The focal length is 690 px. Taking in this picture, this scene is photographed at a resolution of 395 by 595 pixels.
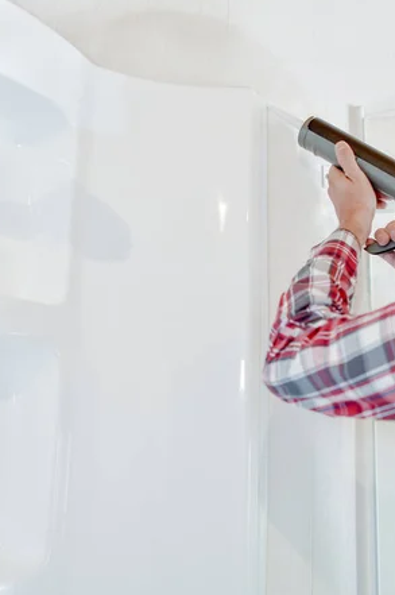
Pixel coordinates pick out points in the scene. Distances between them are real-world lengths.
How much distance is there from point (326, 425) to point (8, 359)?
16.9 inches

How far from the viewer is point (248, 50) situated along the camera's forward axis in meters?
1.10

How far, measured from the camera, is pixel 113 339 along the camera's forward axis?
0.90 meters

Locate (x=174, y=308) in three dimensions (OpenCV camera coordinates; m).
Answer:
(-0.03, 0.01, 0.91)

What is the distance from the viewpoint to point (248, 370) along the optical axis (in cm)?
89

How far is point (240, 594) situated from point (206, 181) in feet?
1.74

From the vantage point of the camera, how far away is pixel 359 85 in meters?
1.11

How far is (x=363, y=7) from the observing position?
1153 mm

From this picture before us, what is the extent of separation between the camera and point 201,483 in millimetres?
860

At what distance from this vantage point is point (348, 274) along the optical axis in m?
0.68

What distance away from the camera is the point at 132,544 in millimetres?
843

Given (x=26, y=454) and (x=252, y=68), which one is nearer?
(x=26, y=454)

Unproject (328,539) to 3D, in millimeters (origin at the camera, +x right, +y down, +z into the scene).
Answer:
(173, 319, 920)

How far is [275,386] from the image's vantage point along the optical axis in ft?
2.13

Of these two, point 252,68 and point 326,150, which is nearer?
point 326,150

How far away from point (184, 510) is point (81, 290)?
0.31m

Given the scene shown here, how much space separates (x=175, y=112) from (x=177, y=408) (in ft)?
1.35

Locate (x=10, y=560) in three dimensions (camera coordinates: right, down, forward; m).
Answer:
(-0.22, 0.32, 0.84)

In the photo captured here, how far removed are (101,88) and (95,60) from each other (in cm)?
11

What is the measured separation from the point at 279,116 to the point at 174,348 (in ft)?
1.25

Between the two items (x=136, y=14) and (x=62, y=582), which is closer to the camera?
(x=62, y=582)
